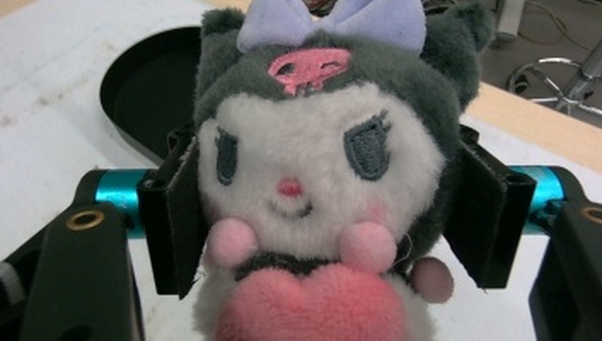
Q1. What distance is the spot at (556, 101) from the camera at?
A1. 112.1 cm

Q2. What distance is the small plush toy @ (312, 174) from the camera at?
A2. 8.3 cm

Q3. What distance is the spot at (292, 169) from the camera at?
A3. 8.3 cm

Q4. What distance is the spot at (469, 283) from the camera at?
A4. 27.0 cm

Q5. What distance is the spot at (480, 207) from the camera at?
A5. 8.9 cm

